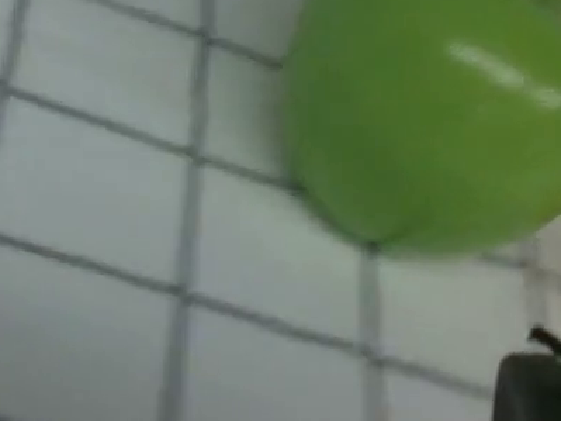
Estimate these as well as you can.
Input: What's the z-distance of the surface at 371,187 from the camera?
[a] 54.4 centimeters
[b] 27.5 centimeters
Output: [b] 27.5 centimeters
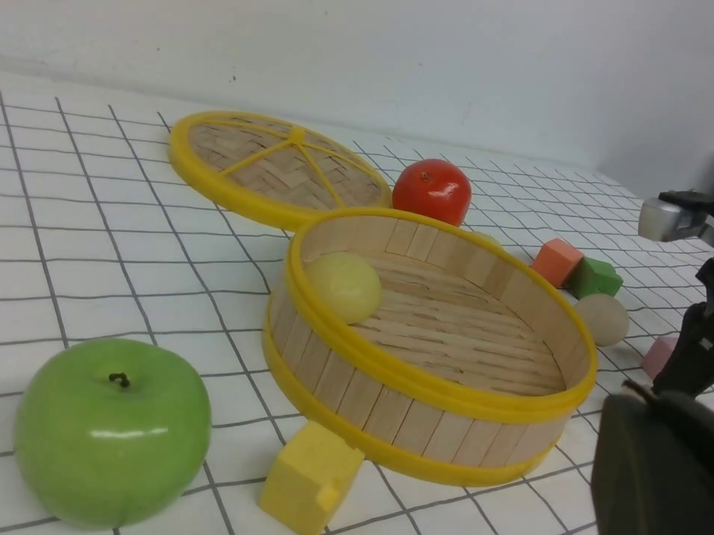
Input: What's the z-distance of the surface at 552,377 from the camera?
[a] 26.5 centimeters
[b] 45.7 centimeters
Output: [b] 45.7 centimeters
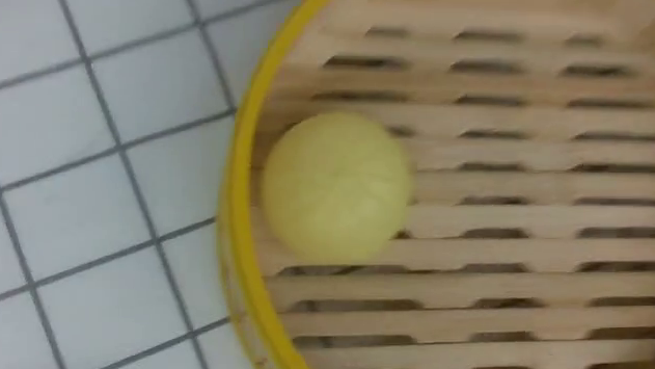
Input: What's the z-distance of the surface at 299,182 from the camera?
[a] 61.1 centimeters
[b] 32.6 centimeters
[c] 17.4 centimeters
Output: [b] 32.6 centimeters
